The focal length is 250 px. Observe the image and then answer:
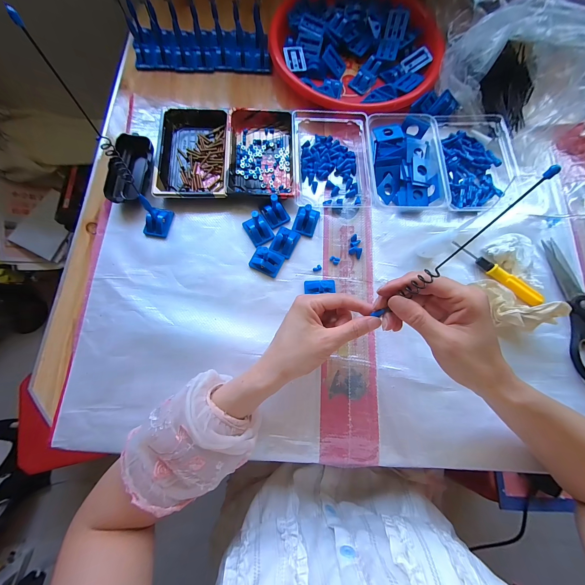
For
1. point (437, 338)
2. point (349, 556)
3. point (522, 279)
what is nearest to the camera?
point (437, 338)

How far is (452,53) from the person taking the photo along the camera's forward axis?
417 millimetres

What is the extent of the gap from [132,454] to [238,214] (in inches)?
12.69

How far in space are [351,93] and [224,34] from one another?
0.865ft

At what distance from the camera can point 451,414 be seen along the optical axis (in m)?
0.327

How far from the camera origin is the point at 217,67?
1.507ft

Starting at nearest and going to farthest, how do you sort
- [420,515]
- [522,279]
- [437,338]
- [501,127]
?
[437,338], [420,515], [522,279], [501,127]

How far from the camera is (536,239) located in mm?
390

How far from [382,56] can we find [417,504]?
72.4 centimetres

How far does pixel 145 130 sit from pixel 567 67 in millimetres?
691

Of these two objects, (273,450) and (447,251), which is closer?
(273,450)

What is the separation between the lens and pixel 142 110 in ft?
1.401

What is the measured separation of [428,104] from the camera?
0.427m

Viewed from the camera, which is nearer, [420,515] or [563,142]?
[420,515]

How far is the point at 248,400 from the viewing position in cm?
25.4

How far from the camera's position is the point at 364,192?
1.301 feet

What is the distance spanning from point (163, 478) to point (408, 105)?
0.611 metres

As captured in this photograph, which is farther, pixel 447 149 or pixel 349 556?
pixel 447 149

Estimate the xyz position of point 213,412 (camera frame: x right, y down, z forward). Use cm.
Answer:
(-7.7, 11.8, 24.5)

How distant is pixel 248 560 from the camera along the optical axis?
9.77 inches

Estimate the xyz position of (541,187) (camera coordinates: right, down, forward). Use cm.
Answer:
(41.6, -17.5, 41.5)

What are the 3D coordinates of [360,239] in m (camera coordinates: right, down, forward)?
(0.104, -0.081, 0.382)

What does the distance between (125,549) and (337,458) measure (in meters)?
0.227
